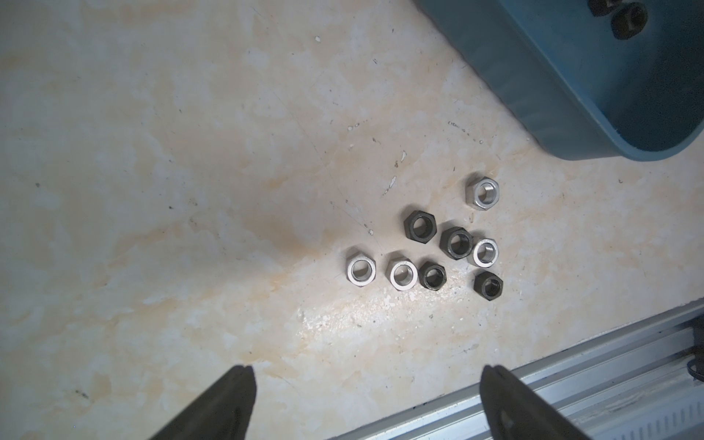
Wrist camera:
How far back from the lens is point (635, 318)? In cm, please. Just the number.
25.4

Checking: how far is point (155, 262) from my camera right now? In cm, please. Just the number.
18.5

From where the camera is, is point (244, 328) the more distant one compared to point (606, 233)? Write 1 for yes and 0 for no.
0

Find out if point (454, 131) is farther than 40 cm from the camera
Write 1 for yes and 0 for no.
0

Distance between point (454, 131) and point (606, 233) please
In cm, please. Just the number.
17.9

